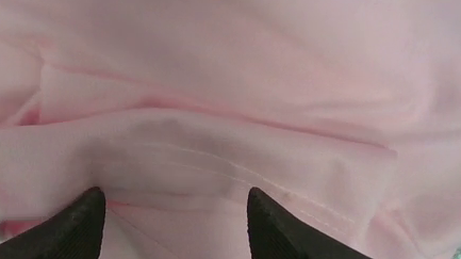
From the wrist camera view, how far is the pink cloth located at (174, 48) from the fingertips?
2.3 inches
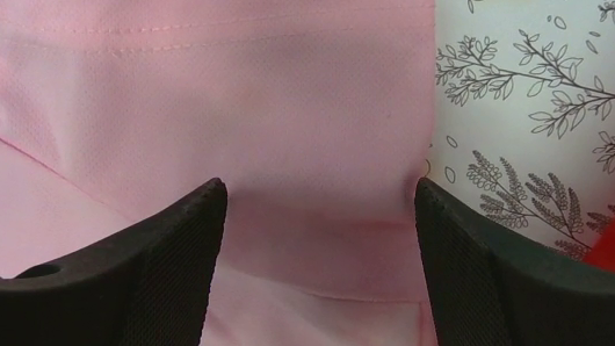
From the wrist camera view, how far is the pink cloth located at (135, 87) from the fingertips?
2.8 inches
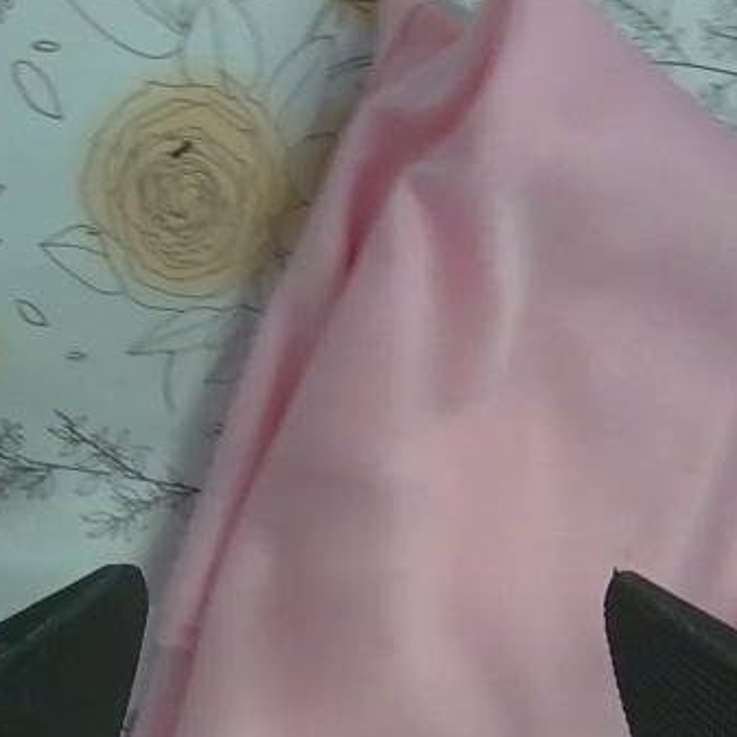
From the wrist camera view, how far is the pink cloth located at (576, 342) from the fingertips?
3.3 inches
